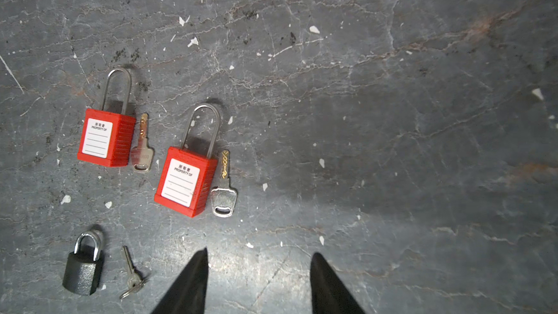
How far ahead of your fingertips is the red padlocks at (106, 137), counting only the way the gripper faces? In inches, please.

4.4 in in the pointing direction.

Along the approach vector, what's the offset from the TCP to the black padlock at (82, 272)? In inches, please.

Approximately 2.6 in.

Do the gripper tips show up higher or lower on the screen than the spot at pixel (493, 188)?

The gripper tips are lower in the photo.

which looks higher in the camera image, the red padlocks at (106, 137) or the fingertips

In the camera image, the red padlocks at (106, 137) appears higher than the fingertips.

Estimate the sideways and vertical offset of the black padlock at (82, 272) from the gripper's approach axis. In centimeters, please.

Move the gripper 15.9 cm left and 10.4 cm down.

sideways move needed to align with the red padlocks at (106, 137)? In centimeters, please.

About 13.4 cm left, I think.

